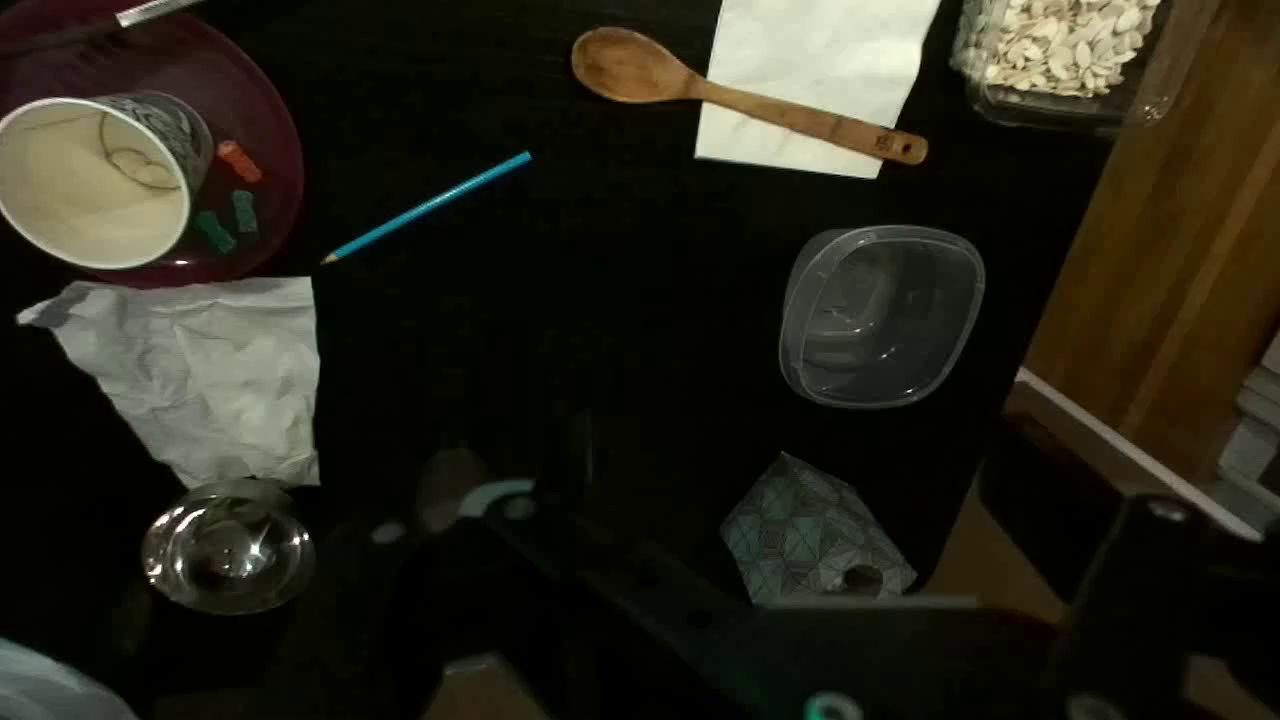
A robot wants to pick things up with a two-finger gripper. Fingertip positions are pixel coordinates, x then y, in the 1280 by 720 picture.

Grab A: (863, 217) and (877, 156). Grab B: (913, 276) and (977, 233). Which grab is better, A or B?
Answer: B

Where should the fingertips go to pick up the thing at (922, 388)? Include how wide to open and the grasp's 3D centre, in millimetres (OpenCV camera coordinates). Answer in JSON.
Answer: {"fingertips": [[888, 260], [915, 194]], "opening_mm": 56, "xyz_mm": [205, -108, 586]}

